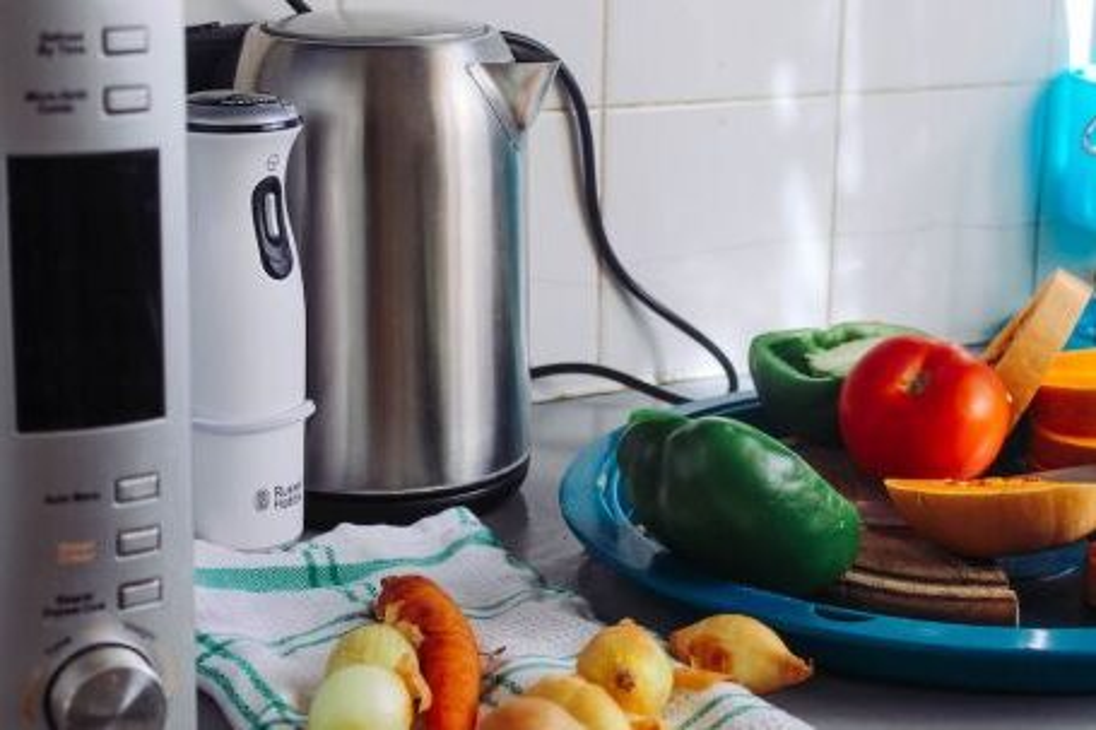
the yellow onion near 740,654 depth estimate (metres) = 1.3
pixel 971,42 observed depth (metres) = 1.8
distance between the stainless steel electric kettle near 405,254 and the kettle lid near 374,27 (metres) = 0.1
the kettle lid near 374,27 depth from viewpoint (metres) = 1.5
camera range to the red tomato (metres) = 1.5
